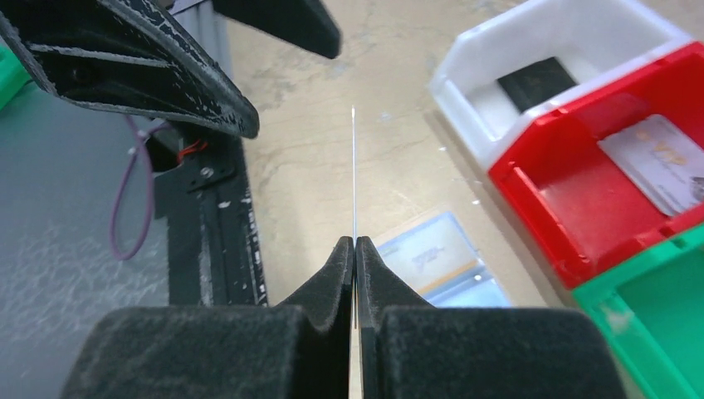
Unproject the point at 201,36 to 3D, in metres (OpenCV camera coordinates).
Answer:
(-0.260, -0.278, 0.590)

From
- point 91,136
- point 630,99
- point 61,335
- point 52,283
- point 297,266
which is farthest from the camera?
point 91,136

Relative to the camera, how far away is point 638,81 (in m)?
0.279

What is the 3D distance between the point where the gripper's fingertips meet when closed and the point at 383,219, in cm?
22.2

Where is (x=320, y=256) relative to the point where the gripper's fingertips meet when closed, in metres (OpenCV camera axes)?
(-0.037, 0.037, 0.221)

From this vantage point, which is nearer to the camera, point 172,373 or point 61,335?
point 172,373

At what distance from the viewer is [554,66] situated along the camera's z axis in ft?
1.273

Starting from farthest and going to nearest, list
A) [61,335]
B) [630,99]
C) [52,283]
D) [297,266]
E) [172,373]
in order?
1. [52,283]
2. [61,335]
3. [297,266]
4. [630,99]
5. [172,373]

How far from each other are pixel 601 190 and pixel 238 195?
1.236 ft

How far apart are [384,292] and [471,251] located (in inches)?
10.22

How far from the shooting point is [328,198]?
398 millimetres

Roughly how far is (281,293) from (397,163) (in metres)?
0.182

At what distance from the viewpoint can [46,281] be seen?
1.463ft

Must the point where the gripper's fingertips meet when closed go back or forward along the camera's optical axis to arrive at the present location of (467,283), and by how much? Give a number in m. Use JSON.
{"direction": "forward", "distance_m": 0.166}

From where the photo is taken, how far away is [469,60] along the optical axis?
36.2 cm

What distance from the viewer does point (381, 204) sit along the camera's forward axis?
37.8cm

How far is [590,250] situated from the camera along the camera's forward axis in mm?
303

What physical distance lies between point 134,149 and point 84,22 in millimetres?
436

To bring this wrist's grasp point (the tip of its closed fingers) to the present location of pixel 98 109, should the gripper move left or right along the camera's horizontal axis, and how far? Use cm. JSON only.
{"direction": "left", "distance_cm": 10.0}

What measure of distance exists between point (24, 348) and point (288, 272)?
0.329 m

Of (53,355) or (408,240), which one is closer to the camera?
(408,240)

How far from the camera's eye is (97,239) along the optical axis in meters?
0.454

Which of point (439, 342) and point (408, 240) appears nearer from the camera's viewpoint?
point (439, 342)

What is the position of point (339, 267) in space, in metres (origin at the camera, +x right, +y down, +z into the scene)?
(-0.005, 0.018, 0.105)

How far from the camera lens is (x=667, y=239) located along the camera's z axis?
0.226 m

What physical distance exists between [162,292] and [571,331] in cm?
44.0

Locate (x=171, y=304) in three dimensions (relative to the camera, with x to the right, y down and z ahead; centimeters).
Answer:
(-20.1, 10.6, 38.4)
